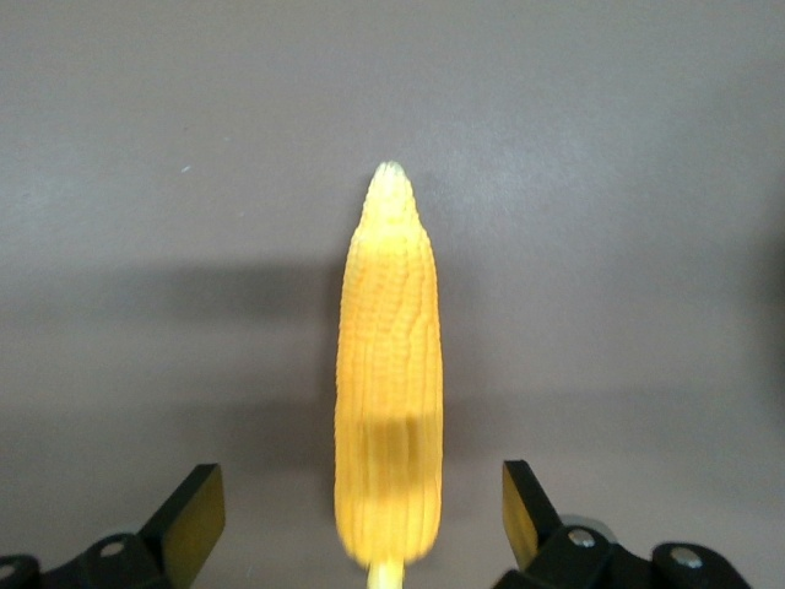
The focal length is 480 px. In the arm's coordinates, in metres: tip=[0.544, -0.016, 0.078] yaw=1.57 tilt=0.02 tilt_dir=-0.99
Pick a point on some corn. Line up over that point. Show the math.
Corn: pixel (389, 393)
Going straight down, the gripper lands at: (370, 428)
Offset right in the image ~ 0.008 m
Offset up in the image ~ 0.014 m
Image right, in the arm's axes = (cos(yaw), sin(yaw)) = (cos(1.57), sin(1.57)) = (0.001, 1.000)
Image up, in the arm's axes = (-sin(yaw), cos(yaw)) = (-1.000, 0.001)
Move = offset right * image right + offset up * image up = 0.008 * (0.001, 1.000) + 0.014 * (-1.000, 0.001) = (-0.014, 0.008) m
New position = tip + move = (0.544, -0.016) + (-0.014, 0.008) = (0.530, -0.008) m
Length of the move = sqrt((-0.014)**2 + 0.008**2) = 0.016 m
Already lined up (within 0.02 m)? 0.016 < 0.02, so yes
